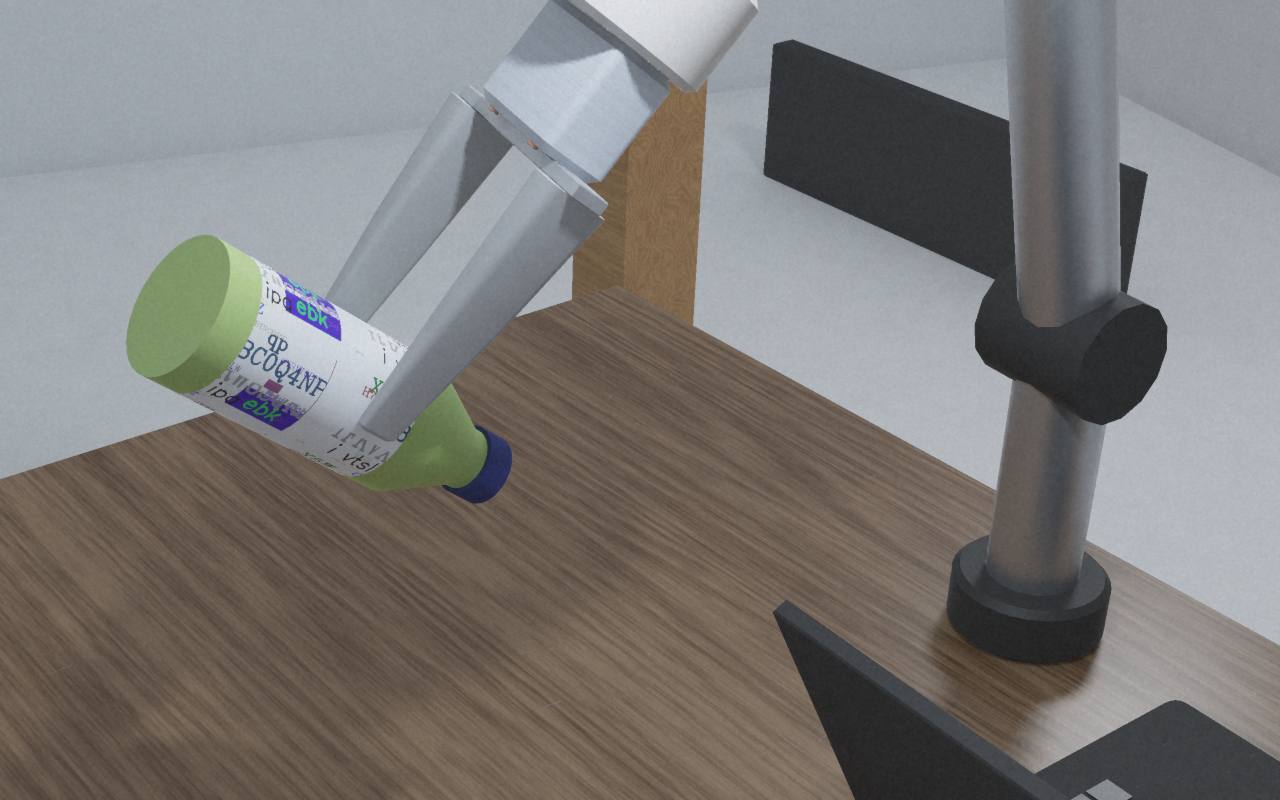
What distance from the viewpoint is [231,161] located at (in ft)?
13.017

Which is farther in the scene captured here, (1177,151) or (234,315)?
(1177,151)

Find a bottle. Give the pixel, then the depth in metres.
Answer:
[298, 373], 0.702 metres

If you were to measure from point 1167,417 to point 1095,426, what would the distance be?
2.221 m

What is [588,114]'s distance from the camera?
707 millimetres

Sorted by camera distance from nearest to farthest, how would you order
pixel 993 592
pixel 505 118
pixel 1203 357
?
pixel 505 118
pixel 993 592
pixel 1203 357

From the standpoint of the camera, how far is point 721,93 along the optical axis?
445.9 centimetres

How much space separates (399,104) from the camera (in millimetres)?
4136

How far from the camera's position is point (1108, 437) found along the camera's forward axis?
3078 millimetres

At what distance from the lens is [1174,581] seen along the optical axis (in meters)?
2.714

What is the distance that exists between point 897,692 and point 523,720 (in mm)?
318

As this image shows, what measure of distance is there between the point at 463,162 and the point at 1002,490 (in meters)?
0.417

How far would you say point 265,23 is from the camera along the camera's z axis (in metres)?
3.929

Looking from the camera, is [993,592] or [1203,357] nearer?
[993,592]

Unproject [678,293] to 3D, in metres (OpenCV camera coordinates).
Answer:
(0.048, -0.132, 2.396)

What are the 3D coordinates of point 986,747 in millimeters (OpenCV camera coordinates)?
(125, 126, 699)

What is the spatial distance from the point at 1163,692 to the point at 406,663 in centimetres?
40.8

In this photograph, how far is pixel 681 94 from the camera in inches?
89.17
